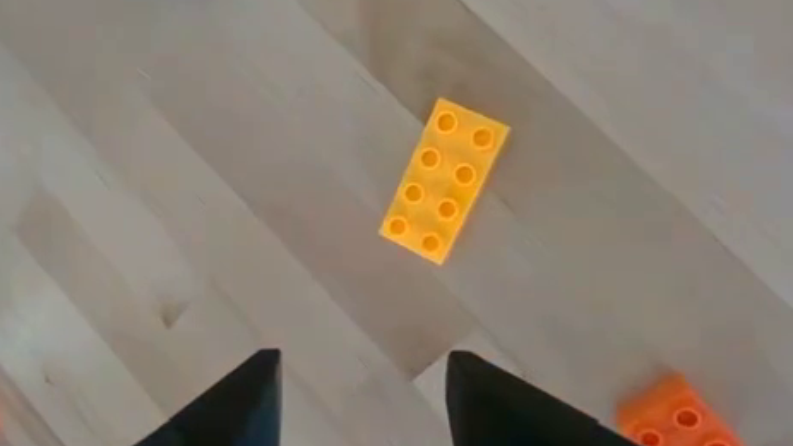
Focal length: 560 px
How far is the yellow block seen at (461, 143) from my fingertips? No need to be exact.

16 centimetres

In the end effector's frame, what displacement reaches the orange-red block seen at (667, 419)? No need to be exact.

14 centimetres right, 8 centimetres down, 10 centimetres forward

